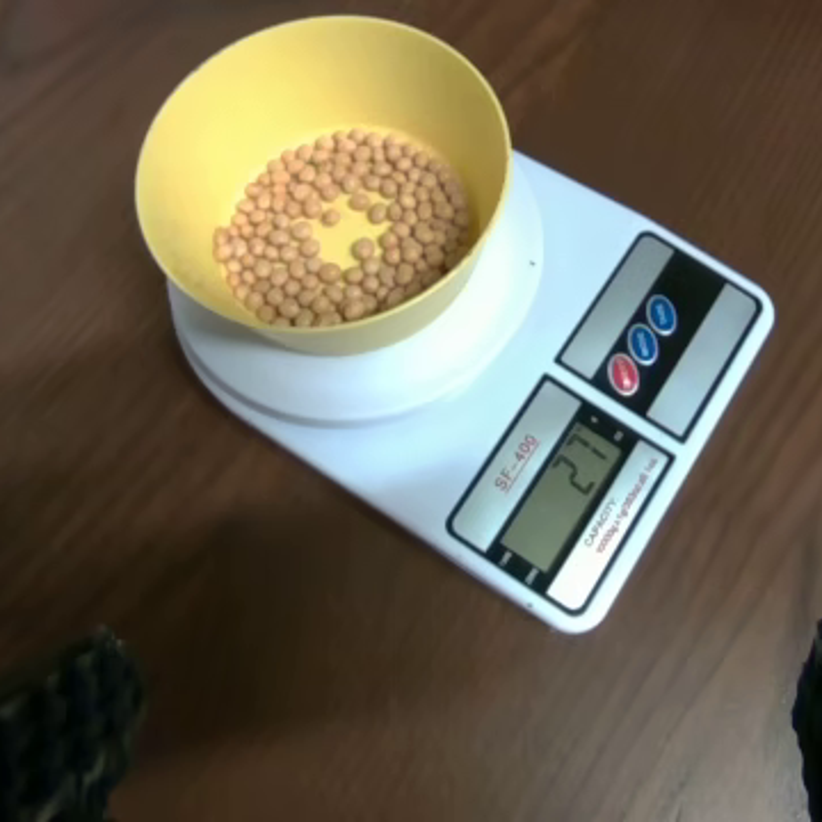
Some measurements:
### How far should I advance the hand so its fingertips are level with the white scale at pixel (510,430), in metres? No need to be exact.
0.16m

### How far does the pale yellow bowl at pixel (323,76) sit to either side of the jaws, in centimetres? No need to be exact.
Left: 5cm

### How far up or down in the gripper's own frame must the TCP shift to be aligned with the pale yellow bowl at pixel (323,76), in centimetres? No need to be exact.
Up: 6cm

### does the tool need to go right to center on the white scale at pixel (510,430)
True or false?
True

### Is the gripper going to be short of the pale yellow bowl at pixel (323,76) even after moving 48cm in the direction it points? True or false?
False

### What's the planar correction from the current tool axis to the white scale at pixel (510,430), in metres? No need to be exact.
Right: 0.01m / down: 0.05m

